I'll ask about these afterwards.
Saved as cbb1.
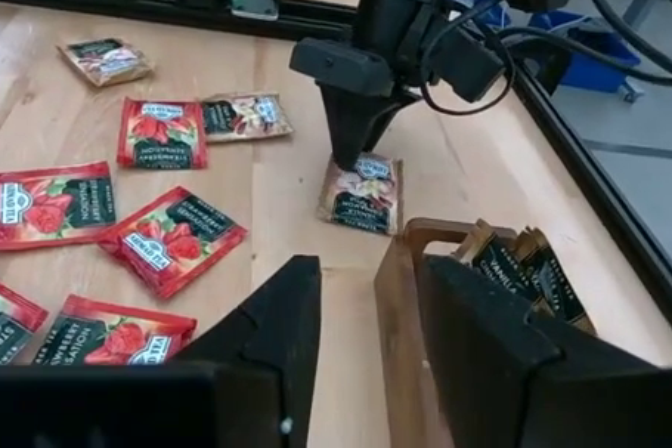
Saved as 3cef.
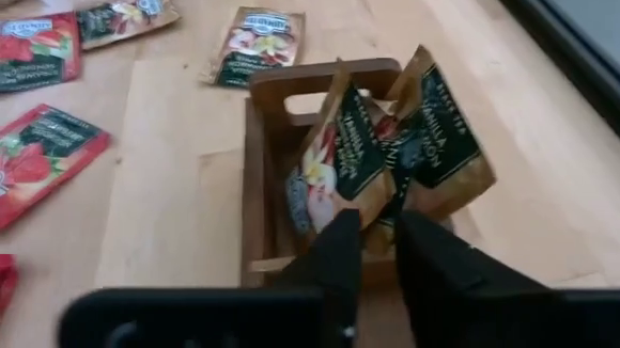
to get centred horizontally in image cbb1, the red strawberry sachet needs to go right.
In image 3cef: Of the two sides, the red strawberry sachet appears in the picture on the left.
